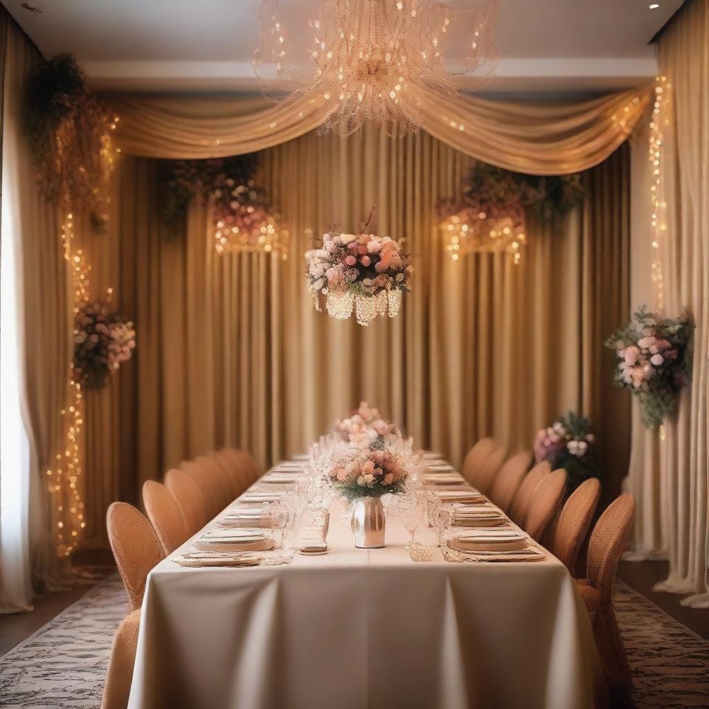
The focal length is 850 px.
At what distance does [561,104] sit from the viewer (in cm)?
711

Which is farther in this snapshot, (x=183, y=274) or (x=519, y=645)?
(x=183, y=274)

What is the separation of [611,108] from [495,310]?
6.13 feet

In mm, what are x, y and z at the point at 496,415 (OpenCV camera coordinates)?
(1226, 528, 7348)

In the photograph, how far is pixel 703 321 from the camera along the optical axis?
5438mm

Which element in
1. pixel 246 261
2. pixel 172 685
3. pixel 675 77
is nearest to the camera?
pixel 172 685

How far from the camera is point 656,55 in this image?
6.31 meters

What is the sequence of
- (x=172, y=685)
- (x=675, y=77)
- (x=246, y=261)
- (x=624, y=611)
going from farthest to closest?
(x=246, y=261), (x=675, y=77), (x=624, y=611), (x=172, y=685)

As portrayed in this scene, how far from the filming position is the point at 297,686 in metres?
2.97

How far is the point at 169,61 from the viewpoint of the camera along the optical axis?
6488 millimetres

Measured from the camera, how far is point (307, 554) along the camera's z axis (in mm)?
3191

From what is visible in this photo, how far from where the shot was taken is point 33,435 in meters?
5.57

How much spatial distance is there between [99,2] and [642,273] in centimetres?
447

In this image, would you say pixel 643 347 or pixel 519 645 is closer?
pixel 519 645

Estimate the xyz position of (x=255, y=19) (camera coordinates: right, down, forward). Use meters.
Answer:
(-0.66, -2.24, 5.68)

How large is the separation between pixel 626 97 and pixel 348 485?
4.52 metres

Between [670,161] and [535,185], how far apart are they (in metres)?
1.29

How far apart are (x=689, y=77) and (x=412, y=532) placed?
4.08m

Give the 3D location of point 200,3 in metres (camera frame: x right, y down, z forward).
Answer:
(-0.99, -2.25, 5.47)

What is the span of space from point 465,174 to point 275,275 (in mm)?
1870

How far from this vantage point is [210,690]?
297 centimetres

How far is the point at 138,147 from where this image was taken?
259 inches

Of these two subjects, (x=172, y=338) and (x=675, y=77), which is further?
(x=172, y=338)
